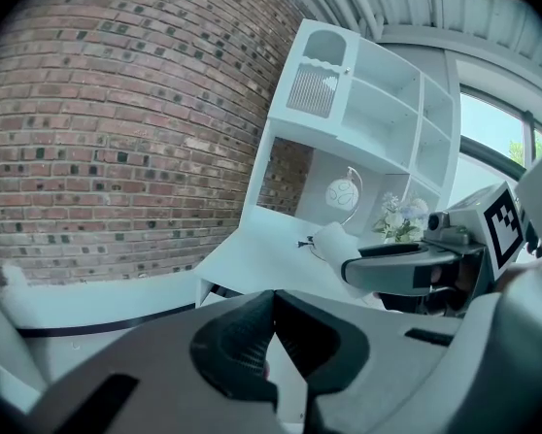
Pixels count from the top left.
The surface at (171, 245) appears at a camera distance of 715mm.
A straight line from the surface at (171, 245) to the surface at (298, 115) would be 897mm long.
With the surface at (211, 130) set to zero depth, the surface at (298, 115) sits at -112mm.
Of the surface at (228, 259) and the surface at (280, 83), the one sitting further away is the surface at (280, 83).
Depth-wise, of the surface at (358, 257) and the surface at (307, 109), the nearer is the surface at (358, 257).
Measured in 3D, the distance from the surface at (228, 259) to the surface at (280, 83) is 736mm.
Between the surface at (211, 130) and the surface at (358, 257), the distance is 796mm.
